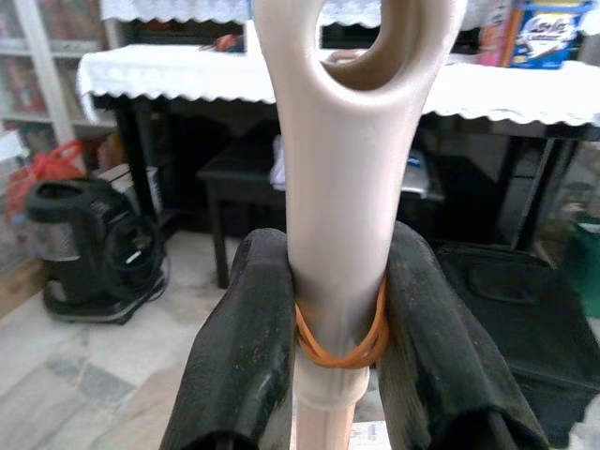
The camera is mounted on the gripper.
Q1. How far away from the viewer does pixel (x=156, y=367) sit, in mm? Use a full sentence.
A1. Pixel (x=156, y=367) sits 1018 millimetres from the camera.

Q2. Who's farther from the camera here, pixel (x=228, y=59) or pixel (x=294, y=100)? Use a full sentence.
A2. As for pixel (x=228, y=59) and pixel (x=294, y=100), the farther away is pixel (x=228, y=59).

Q3. Please tell me the depth of pixel (x=52, y=213) as seen from the camera. (in mm) Use a full sentence.
A3. The z-distance from the camera to pixel (x=52, y=213) is 1002 millimetres.

Q4. What's the distance from my viewpoint to pixel (x=539, y=228), in mm? Use a full sentence.
A4. Pixel (x=539, y=228) is at a depth of 1157 millimetres.

Q5. How far off is pixel (x=52, y=213) from pixel (x=228, y=59), in mm? Use a full sentence.
A5. Between pixel (x=228, y=59) and pixel (x=52, y=213), the distance is 620 millimetres.

Q6. Tell me the distance from the viewpoint to pixel (x=235, y=98). (in mm) Use a full sentence.
A6. The depth of pixel (x=235, y=98) is 1028 millimetres.

Q7. how far away is pixel (x=156, y=367) from pixel (x=294, y=100)
(in mm) Use a full sentence.
A7. The vector from pixel (x=294, y=100) to pixel (x=156, y=367) has a length of 1113 millimetres.

